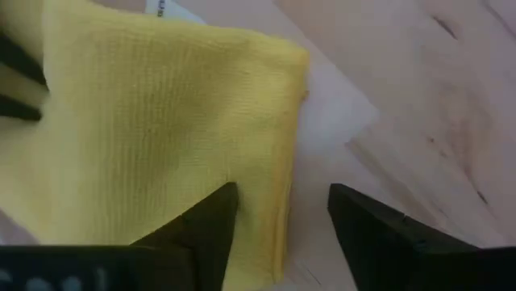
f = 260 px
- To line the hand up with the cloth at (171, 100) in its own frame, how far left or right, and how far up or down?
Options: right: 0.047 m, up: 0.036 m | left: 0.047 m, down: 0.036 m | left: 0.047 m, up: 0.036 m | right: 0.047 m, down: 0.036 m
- left: 0.047 m, up: 0.036 m
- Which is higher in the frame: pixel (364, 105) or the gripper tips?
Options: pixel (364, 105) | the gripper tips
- pixel (364, 105)
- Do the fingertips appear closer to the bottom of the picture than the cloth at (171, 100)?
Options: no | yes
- yes
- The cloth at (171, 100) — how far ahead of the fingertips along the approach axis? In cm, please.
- 1.1 cm.
